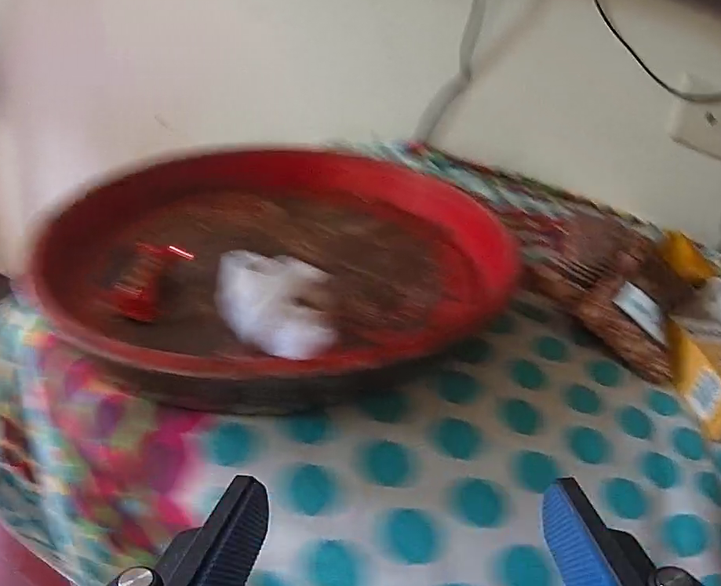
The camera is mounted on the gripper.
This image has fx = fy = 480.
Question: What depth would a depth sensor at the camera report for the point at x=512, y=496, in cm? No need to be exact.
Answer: I'd say 18 centimetres.

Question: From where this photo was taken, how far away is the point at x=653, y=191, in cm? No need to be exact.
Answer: 50 centimetres or so.

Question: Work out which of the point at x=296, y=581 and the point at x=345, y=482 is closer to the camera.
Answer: The point at x=296, y=581 is nearer the lens.

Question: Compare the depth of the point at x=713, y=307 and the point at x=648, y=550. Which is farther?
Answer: That's the point at x=713, y=307.

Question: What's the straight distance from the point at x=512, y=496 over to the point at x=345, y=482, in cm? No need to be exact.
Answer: Best guess: 7 centimetres.

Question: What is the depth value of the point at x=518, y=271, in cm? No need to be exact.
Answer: It's 26 centimetres away.

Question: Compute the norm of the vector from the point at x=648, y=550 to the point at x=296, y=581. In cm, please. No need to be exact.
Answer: My estimate is 14 centimetres.

